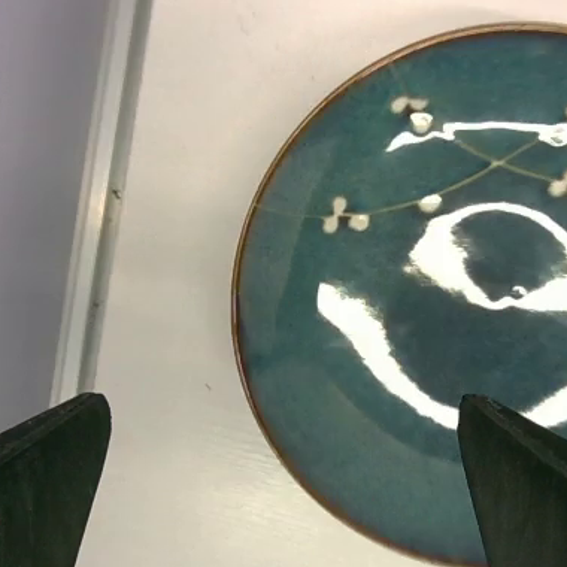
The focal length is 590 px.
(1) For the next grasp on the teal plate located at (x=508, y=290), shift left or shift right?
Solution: right
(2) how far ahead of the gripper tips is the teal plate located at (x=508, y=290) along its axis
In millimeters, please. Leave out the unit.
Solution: 94
